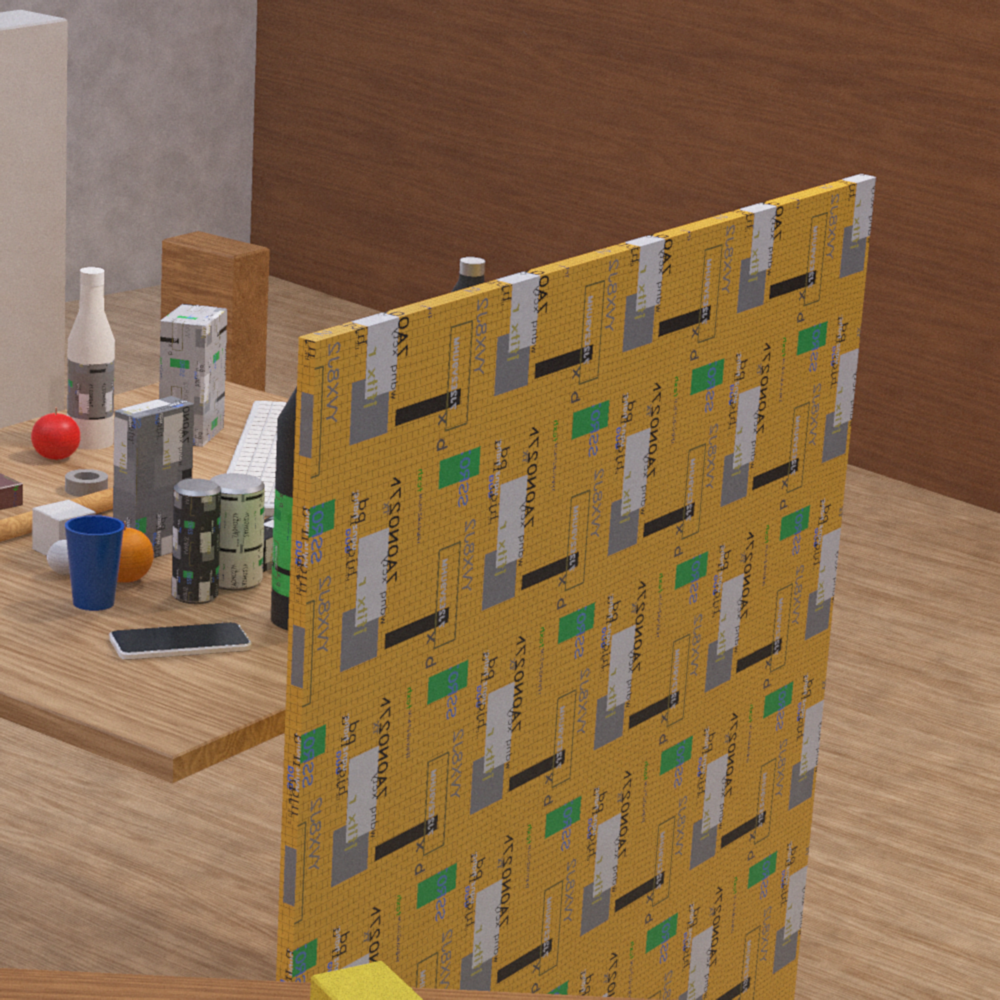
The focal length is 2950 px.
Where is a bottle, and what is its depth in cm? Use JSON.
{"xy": [91, 365], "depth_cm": 378.2}
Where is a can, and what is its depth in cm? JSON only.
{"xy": [196, 541], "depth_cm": 328.6}
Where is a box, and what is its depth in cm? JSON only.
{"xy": [195, 364], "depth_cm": 381.9}
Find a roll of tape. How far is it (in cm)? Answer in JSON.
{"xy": [85, 482], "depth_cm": 363.4}
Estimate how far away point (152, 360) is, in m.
6.828
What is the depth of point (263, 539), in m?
3.374
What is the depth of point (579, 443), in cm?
307.2
